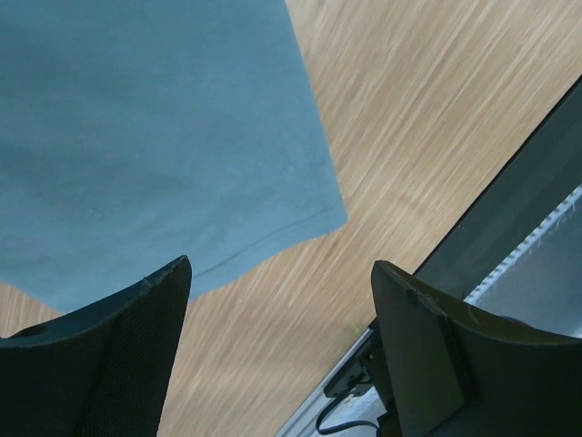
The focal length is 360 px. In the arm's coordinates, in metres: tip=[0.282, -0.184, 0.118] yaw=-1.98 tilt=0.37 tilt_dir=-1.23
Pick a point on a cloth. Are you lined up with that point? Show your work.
Cloth: pixel (162, 137)
Spot straight below the gripper: (240, 155)
Offset right in the image ≈ -0.045 m
Offset up in the image ≈ 0.019 m
Image right, in the arm's axes = (cos(yaw), sin(yaw)) = (cos(-1.98), sin(-1.98)) = (-0.398, -0.917)
Image up, in the arm's axes = (-sin(yaw), cos(yaw)) = (0.917, -0.398)
Move = offset right × image right + offset up × image up = -0.045 × (-0.398, -0.917) + 0.019 × (0.917, -0.398) = (0.035, 0.034) m
Goal = tip + move = (0.282, -0.184) + (0.035, 0.034) = (0.317, -0.150) m
Distance to move = √(0.035² + 0.034²) = 0.049 m
Lined up (within 0.02 m)? 0.049 ≥ 0.02, so no
